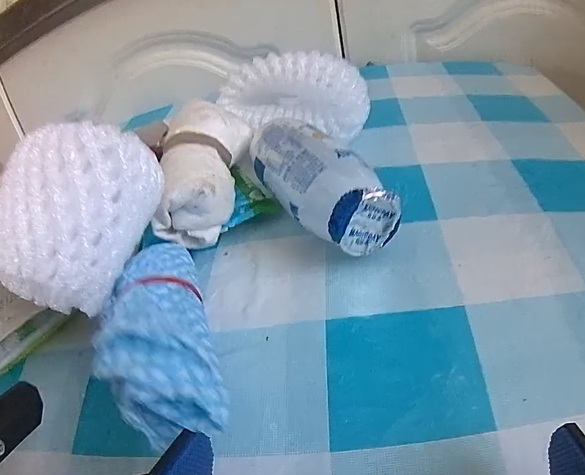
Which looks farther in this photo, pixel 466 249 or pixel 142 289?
pixel 466 249

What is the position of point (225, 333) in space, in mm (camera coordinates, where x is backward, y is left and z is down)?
(-170, 29, 39)

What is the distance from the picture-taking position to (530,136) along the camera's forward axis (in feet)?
0.82

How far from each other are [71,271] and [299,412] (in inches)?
3.62

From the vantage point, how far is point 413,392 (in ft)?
0.43

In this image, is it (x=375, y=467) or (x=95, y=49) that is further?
(x=95, y=49)

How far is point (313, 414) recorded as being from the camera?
13.3 centimetres

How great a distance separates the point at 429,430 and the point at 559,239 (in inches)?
4.63

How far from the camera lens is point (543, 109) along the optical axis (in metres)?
0.28

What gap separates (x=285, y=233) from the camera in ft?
0.70

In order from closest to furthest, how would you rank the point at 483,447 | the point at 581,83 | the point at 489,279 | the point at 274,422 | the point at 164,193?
the point at 483,447 < the point at 274,422 < the point at 489,279 < the point at 164,193 < the point at 581,83

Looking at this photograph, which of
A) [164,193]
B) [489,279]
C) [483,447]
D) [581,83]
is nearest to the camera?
[483,447]

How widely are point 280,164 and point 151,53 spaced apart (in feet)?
1.03

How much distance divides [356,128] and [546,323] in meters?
0.16

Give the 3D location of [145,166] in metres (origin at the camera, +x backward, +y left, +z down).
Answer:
(-0.143, 0.053, -0.027)

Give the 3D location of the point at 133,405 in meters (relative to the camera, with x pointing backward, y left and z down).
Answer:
(-0.116, 0.052, 0.049)

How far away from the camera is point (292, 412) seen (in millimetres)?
135

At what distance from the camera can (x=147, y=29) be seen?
39.2cm

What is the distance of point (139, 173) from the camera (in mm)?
140

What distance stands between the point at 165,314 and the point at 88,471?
77mm

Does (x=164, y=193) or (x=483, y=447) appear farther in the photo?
(x=164, y=193)

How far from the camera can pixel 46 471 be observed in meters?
0.14
